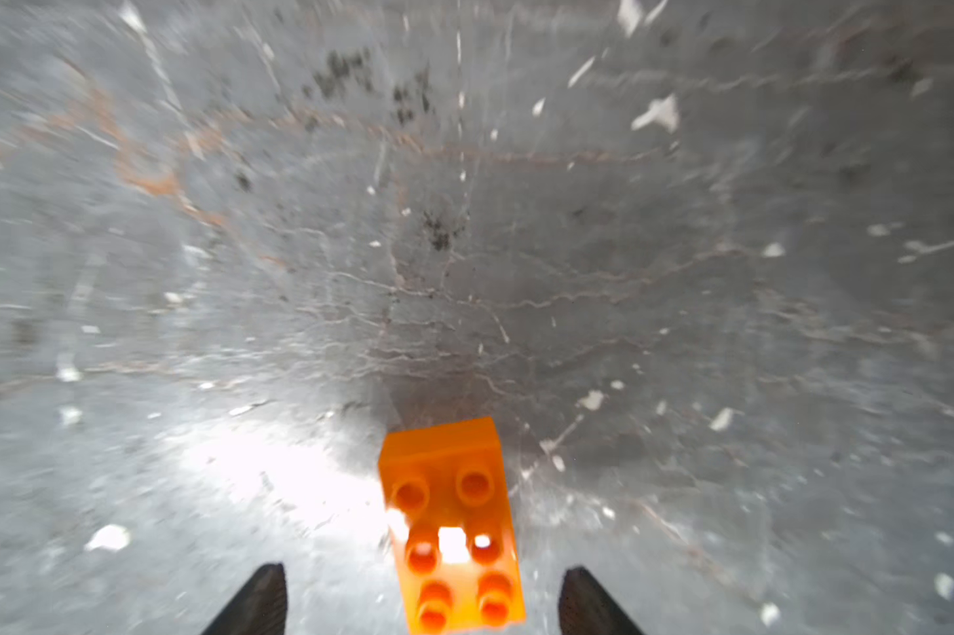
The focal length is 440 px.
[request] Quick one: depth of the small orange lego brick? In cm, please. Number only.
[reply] 11.3
